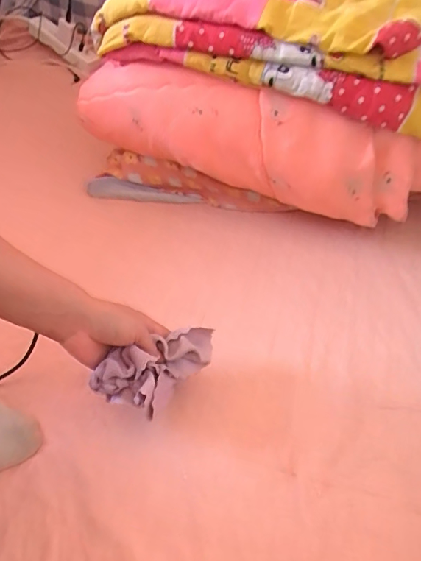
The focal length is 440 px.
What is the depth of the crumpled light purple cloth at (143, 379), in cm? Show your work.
Edges: (116, 403), (195, 327)
Actual size ≈ 12.0 cm
Size in the image = sqrt((195 - 116)^2 + (403 - 327)^2) = 110 px
Distance from the camera = focal length * actual size / size in the image = 440 * 12.0 / 110 = 48.0 cm
